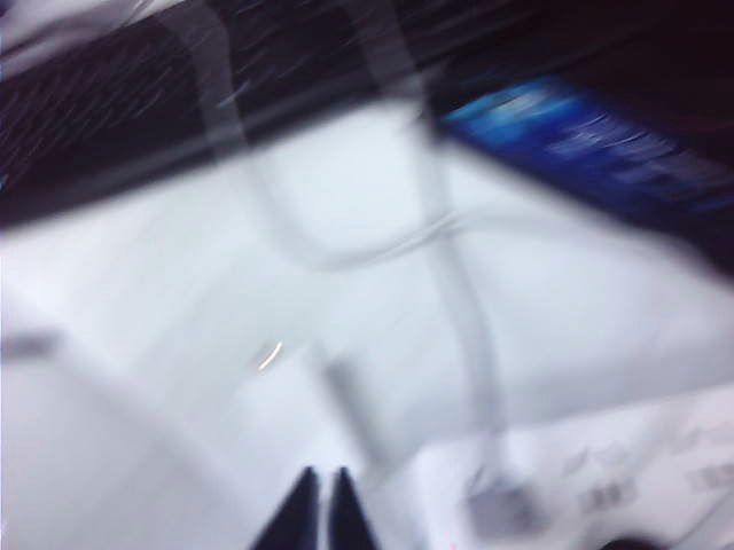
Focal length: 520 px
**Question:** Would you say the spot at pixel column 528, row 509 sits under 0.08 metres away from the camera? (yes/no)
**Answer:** no

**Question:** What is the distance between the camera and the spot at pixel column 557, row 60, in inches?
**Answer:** 12.5 inches

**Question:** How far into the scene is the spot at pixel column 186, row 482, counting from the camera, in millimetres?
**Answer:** 281 millimetres

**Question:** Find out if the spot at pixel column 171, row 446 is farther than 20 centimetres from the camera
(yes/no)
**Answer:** yes

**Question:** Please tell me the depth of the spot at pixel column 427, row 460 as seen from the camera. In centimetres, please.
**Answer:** 22.2 centimetres

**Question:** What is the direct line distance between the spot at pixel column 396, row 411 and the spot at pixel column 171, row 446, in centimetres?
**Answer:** 12.7 centimetres

